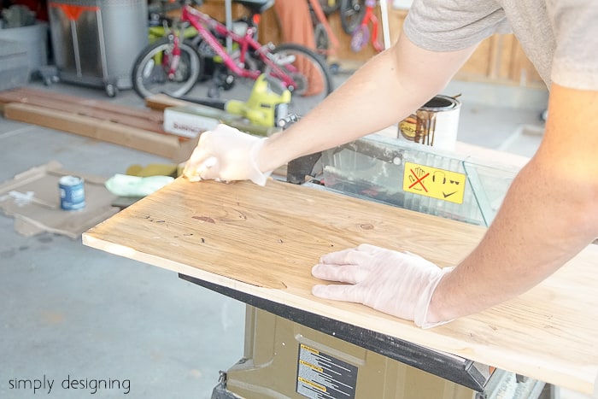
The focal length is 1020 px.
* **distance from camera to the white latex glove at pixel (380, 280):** 5 feet
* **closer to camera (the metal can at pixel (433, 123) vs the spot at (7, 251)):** The metal can at pixel (433, 123)
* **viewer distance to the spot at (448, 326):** 5 feet
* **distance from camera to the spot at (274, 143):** 6 feet
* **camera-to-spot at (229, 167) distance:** 6 feet
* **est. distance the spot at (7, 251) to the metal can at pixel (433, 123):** 5 feet
